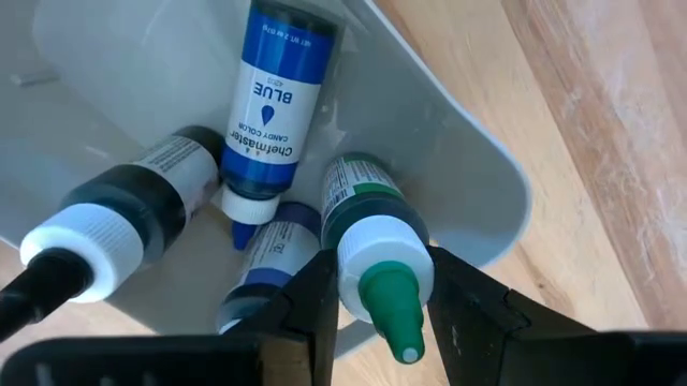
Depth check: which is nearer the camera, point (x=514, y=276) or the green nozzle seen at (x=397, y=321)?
The green nozzle seen at (x=397, y=321) sits closer.
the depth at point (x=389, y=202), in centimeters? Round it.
It's 10 cm away.
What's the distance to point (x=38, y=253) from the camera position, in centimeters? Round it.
About 9 cm.
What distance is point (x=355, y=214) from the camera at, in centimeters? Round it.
Around 10 cm.
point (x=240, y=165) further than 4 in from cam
yep
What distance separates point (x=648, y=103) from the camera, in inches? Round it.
Roughly 6 in.
